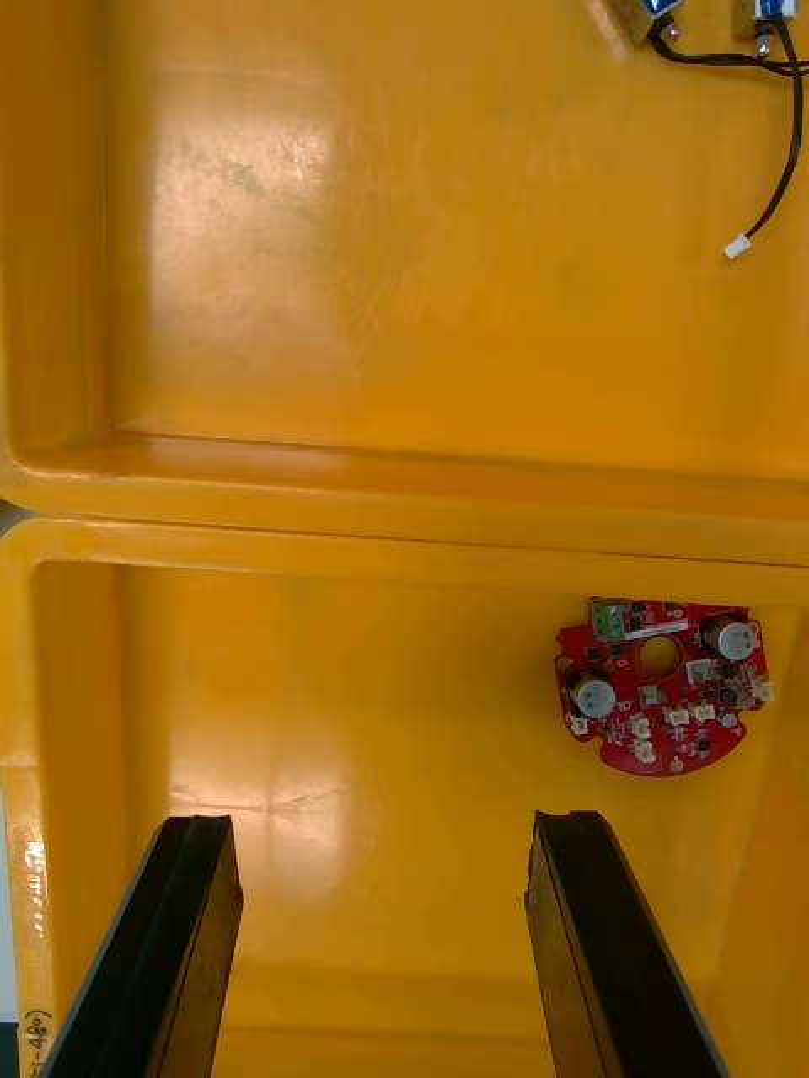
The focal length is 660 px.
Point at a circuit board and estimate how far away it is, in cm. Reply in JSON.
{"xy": [607, 676], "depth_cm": 28.9}
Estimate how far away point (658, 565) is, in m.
0.219
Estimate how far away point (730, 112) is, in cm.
24.5
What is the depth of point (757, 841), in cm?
31.3
